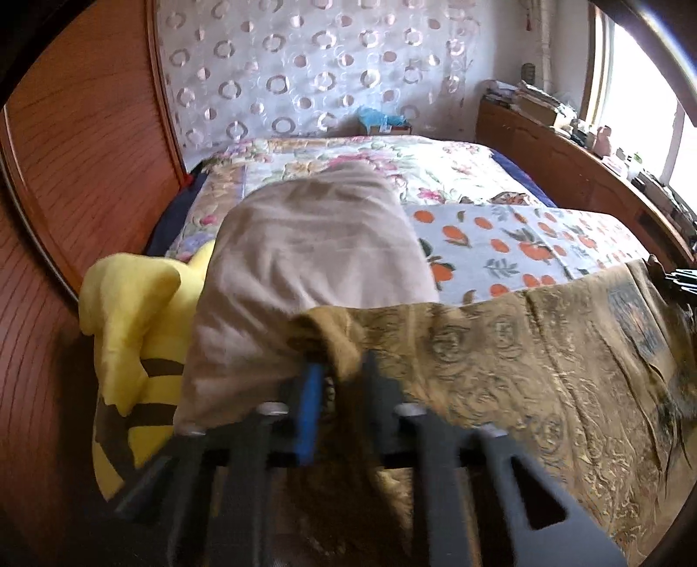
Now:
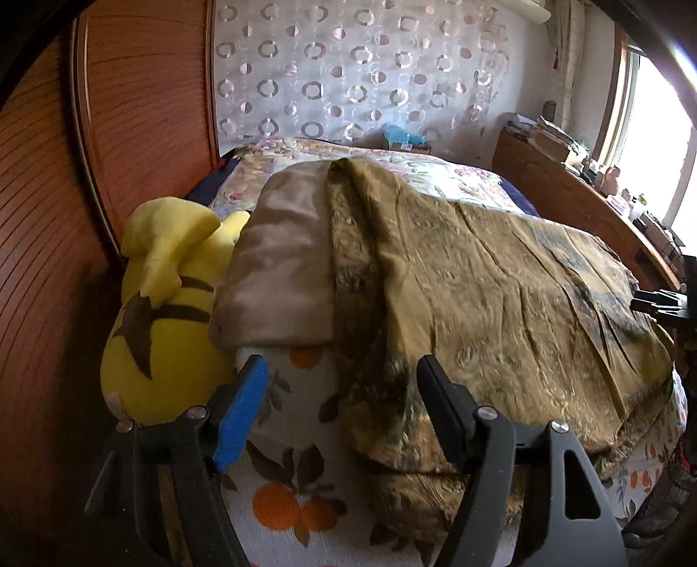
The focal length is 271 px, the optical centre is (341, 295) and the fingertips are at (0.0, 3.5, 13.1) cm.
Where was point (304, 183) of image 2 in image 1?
[270, 230]
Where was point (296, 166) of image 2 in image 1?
[260, 194]
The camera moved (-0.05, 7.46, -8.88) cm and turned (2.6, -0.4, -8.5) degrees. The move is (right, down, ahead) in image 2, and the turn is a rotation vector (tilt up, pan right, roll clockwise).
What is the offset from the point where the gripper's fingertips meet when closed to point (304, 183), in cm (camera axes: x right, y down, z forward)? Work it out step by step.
In image 1: (270, 230)
Lens distortion: too large to triangulate
Depth ≈ 26.2 cm
Right of the camera ≈ -3.8 cm
Down from the camera ≈ -11.6 cm
Offset = (right, down, depth) - fingertips = (-3.8, -11.6, 26.2) - (0.0, 3.5, 13.1) = (-3.8, -15.1, 13.1) cm
Between the fingers? no
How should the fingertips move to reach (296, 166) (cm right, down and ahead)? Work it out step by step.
In image 1: (260, 194)
Lens distortion: too large to triangulate
Depth ≈ 30.2 cm
Right of the camera ≈ -5.4 cm
Down from the camera ≈ -15.8 cm
Offset = (right, down, depth) - fingertips = (-5.4, -15.8, 30.2) - (0.0, 3.5, 13.1) = (-5.4, -19.3, 17.1) cm
Between the fingers? no
